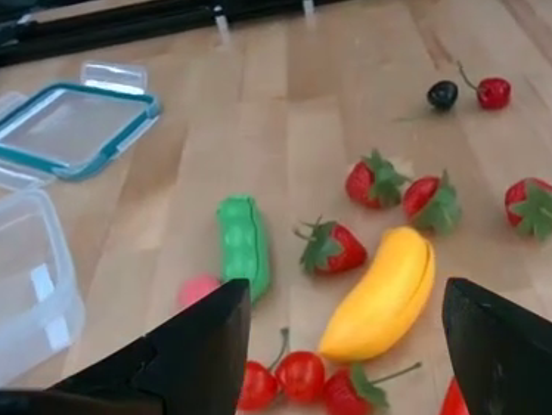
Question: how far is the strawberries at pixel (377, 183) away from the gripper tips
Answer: Something like 21.1 cm.

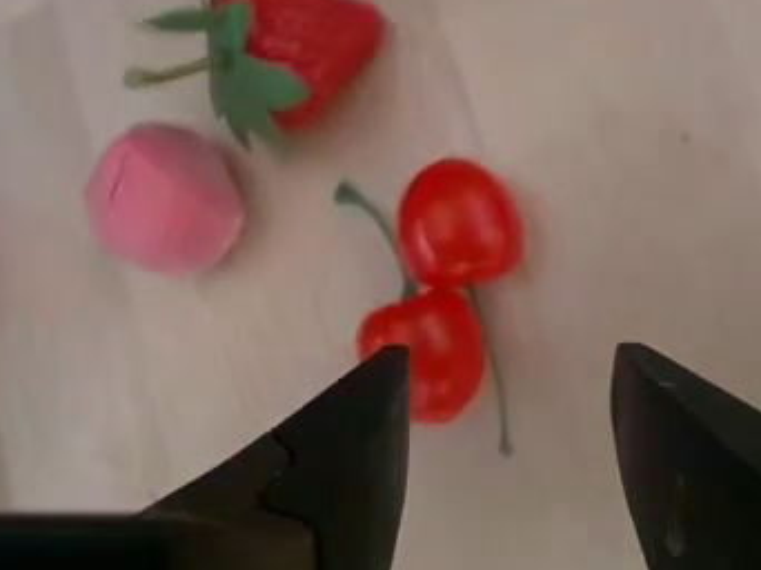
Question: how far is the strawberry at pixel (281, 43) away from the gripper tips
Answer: Something like 7.7 cm.

